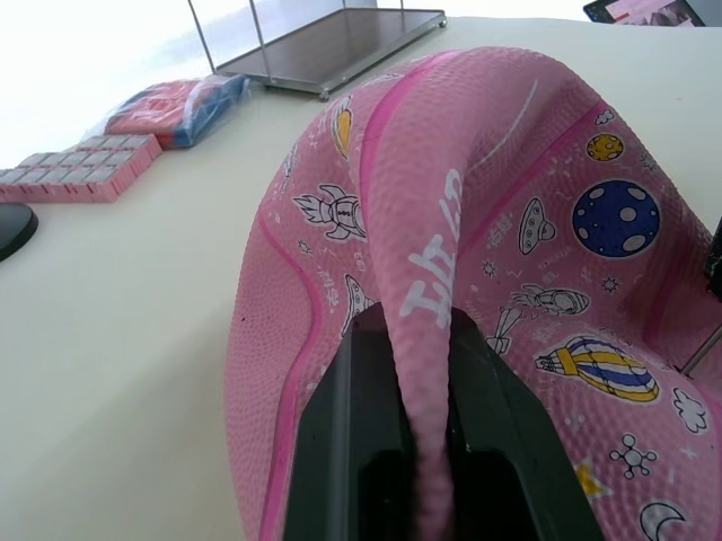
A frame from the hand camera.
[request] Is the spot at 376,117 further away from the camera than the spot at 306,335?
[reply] no
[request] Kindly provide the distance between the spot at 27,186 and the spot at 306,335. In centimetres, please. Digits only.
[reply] 39.5
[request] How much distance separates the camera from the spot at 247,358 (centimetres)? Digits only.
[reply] 13.1
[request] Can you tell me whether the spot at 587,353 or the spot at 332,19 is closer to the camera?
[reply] spot at 587,353
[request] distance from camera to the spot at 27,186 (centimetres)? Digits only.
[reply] 38.8
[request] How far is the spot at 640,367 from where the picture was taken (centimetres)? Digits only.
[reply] 11.2
